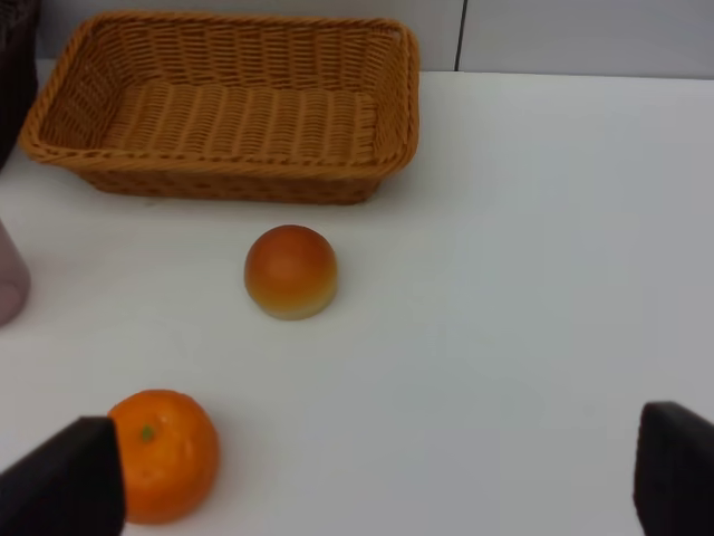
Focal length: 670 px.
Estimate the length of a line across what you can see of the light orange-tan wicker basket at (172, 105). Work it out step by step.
Actual size ≈ 27.7 cm
Edge pixels: (37, 100), (417, 113)
Apparent size = sqrt((417 - 37)^2 + (113 - 100)^2) = 380 px
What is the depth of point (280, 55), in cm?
57.7
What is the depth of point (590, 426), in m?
0.41
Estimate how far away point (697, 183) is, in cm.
53.8
